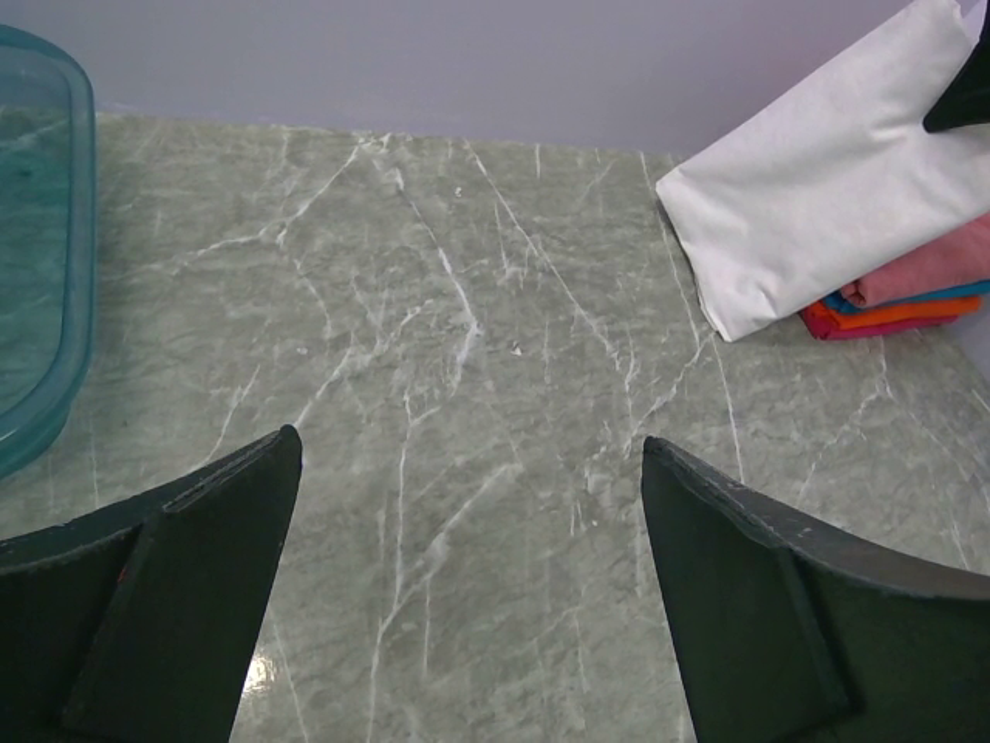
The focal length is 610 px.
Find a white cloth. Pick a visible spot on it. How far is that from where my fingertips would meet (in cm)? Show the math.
Where the fingertips would meet: pixel (468, 447), depth ≈ 14.9 cm
White cloth: pixel (829, 184), depth ≈ 55.1 cm
Ahead = object depth − fingertip depth = 55.1 − 14.9 = 40.2 cm
Right of the fingertips ≈ 31.6 cm
Down from the fingertips ≈ -19.3 cm
Total distance = √(ahead² + right² + down²) = √(40.2² + 31.6² + (-19.3)²) = 54.7 cm
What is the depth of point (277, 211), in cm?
53.1
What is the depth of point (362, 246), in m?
0.538
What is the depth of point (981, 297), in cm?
74.2
